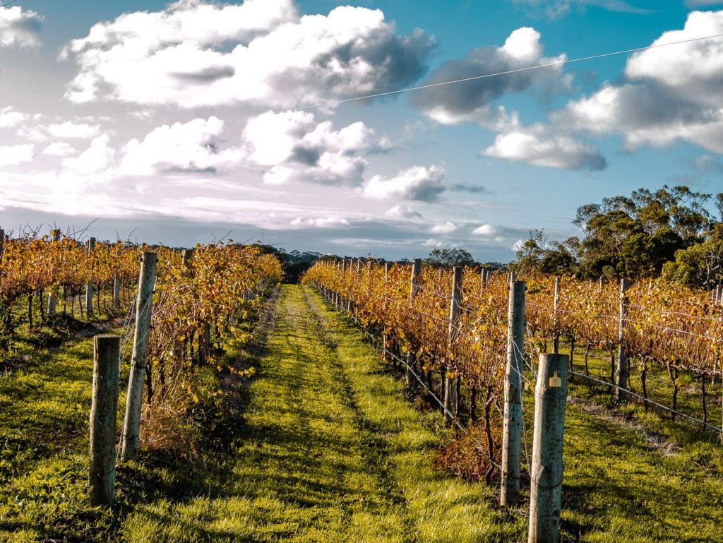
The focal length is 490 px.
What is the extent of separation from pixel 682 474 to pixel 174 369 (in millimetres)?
7102

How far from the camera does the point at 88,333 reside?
41.0ft

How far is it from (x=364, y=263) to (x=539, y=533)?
18.3 meters

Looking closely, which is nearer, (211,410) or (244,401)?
(211,410)

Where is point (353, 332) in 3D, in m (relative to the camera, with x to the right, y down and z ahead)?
(-0.26, 1.98, 16.00)

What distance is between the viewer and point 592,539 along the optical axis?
4.55 metres

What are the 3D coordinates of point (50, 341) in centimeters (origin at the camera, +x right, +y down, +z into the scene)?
(-694, 156, 1097)

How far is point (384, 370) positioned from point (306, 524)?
655 cm

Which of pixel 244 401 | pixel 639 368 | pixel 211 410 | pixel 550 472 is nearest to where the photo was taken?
pixel 550 472

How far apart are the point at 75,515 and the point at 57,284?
11.4 metres

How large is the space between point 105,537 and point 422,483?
3135 mm

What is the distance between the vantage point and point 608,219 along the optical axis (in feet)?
145

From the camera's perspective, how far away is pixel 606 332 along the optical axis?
36.3 ft

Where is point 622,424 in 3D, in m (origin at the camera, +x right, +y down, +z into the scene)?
(4.59, 2.68, 8.65)

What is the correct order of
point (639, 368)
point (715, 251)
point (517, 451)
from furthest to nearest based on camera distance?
point (715, 251) → point (639, 368) → point (517, 451)

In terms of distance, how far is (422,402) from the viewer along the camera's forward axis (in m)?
8.45

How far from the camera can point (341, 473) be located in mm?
5707

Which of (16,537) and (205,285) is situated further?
(205,285)

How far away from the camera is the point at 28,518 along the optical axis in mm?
3893

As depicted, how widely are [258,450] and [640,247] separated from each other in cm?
3675

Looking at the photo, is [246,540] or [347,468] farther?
[347,468]

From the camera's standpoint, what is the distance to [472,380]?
595 cm

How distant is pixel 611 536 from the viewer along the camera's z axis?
461cm
